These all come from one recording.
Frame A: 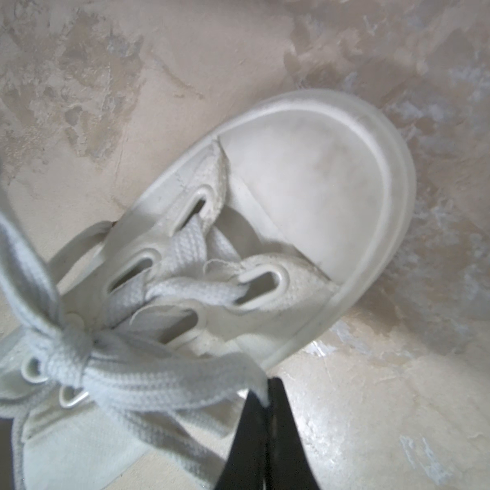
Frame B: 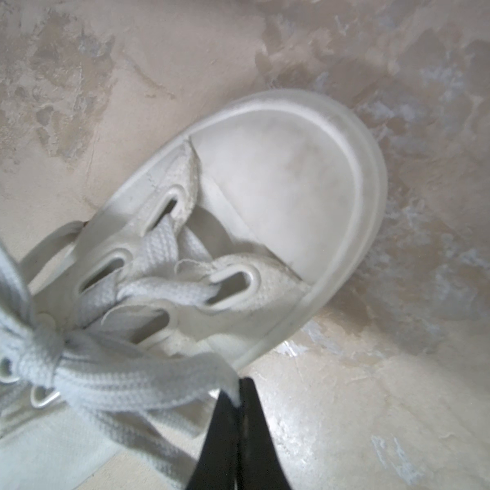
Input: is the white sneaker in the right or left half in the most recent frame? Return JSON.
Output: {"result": "left"}
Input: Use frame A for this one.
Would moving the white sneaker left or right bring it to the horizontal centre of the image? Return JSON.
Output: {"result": "right"}
